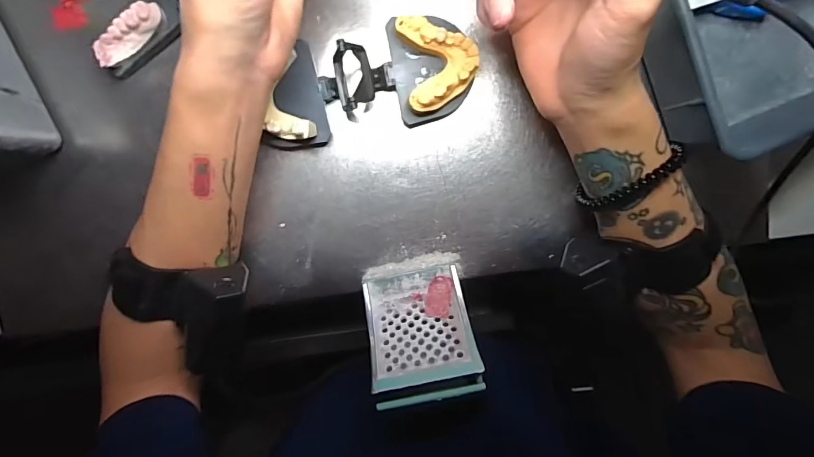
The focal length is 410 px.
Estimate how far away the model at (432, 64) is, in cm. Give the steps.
Opposite edges: (423, 16), (423, 124)
Actual size ≈ 7.6 cm
Apparent size = 124 − 16 = 108 px
Distance = focal length × actual size ÷ apparent size = 410 × 7.6 ÷ 108 = 28.9 cm
